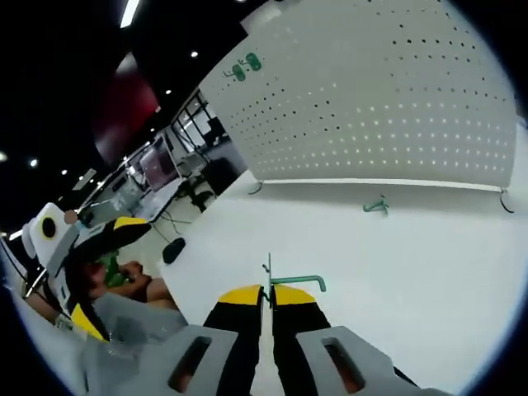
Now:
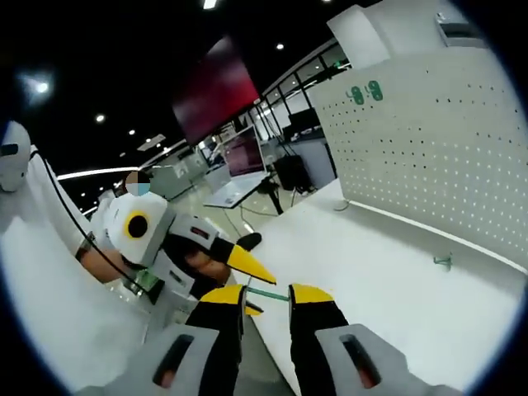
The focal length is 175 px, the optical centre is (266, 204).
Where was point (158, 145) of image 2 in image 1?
[91, 181]
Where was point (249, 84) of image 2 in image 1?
[151, 96]
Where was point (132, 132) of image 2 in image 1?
[64, 172]
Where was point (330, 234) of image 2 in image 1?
[246, 217]
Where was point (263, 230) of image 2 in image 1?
[187, 233]
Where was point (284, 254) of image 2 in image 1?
[206, 250]
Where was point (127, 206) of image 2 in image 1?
moved
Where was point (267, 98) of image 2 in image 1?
[188, 109]
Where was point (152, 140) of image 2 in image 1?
[84, 177]
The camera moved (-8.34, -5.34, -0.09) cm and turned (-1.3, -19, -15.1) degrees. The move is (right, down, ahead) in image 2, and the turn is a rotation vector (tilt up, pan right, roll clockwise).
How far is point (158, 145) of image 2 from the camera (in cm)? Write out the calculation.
Match in image 1: (91, 181)
Lens distortion: too large to triangulate
Depth: about 463.3 cm
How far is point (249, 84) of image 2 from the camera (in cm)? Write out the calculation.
Match in image 1: (151, 96)
Lens distortion: too large to triangulate
Depth: about 52.7 cm
